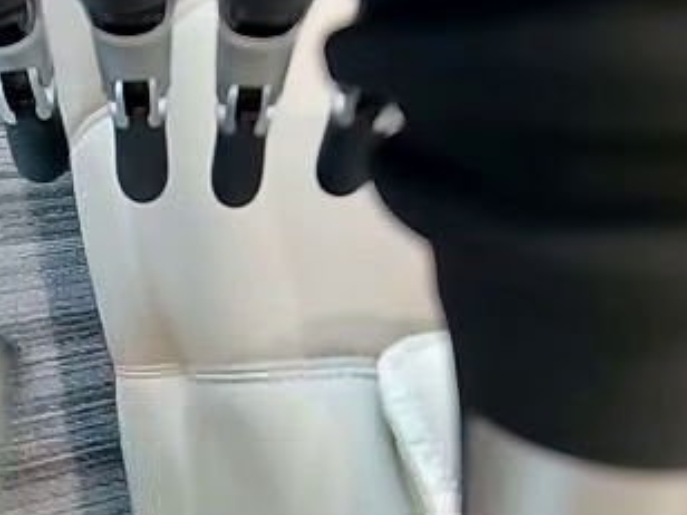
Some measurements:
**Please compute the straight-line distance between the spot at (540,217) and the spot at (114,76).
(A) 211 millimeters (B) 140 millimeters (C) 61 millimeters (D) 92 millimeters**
(B) 140 millimeters

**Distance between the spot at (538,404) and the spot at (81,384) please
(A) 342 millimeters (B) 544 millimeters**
(B) 544 millimeters

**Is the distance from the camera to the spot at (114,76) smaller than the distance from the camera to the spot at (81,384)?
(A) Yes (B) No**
(A) Yes

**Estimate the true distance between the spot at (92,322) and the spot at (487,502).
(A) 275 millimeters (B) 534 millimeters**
(B) 534 millimeters

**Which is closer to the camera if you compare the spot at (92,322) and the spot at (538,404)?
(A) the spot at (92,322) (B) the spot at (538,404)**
(B) the spot at (538,404)

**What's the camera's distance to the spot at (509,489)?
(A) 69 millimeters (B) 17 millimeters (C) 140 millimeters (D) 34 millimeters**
(A) 69 millimeters

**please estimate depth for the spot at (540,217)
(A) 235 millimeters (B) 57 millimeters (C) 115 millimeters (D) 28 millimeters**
(B) 57 millimeters

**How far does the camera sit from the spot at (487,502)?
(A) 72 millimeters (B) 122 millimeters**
(A) 72 millimeters

